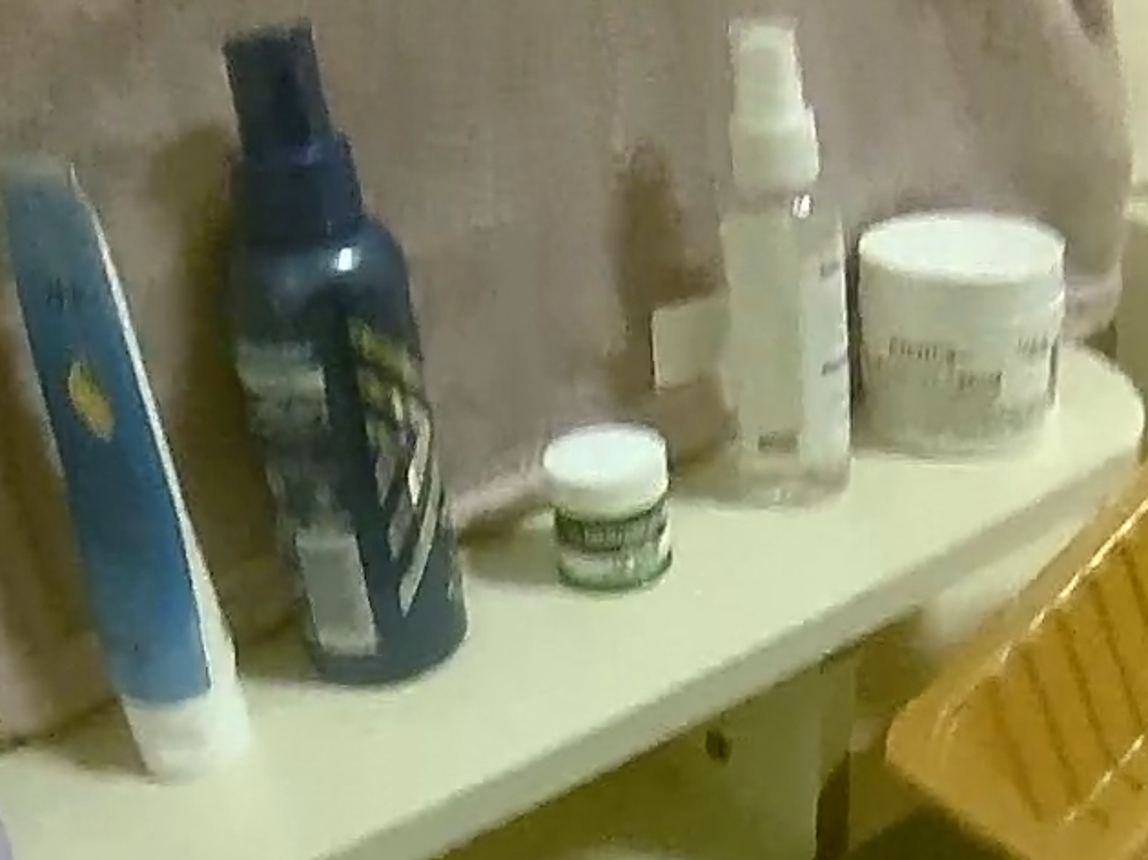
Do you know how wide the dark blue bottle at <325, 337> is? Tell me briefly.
The dark blue bottle at <325, 337> is roughly 3.8 cm across.
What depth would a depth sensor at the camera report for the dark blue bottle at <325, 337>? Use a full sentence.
The dark blue bottle at <325, 337> appears at a camera distance of 27.7 cm.
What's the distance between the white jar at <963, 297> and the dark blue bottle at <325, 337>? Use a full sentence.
As the crow flies, the white jar at <963, 297> to the dark blue bottle at <325, 337> is 18.3 cm.
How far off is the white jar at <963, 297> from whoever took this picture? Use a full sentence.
Measured from the camera, the white jar at <963, 297> is 35.0 cm away.
